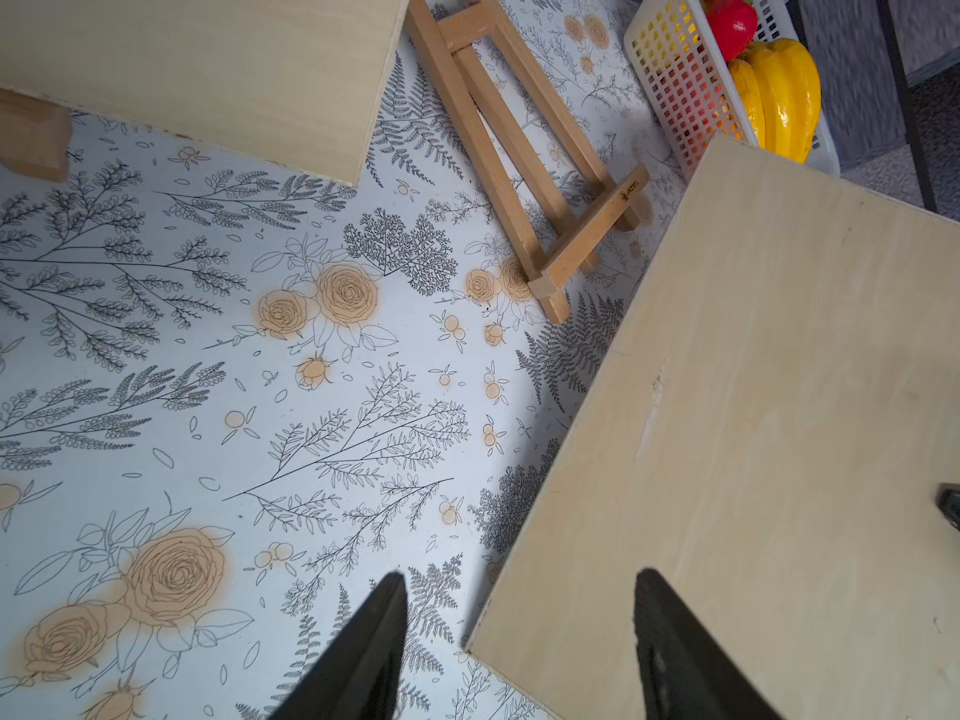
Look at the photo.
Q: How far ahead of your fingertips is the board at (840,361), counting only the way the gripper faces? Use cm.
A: 20.6 centimetres from the fingertips.
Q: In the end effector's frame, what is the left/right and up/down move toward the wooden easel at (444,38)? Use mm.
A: Shift 60 millimetres left and 158 millimetres up.
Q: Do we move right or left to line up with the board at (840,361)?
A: That's right.
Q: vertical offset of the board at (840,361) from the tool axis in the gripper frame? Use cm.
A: It's 5.1 centimetres down in the gripper's frame.
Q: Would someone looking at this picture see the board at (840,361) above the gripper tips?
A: Yes.
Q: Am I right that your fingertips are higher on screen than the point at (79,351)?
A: No.
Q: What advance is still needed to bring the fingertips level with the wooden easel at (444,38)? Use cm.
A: Around 35.3 centimetres forward.
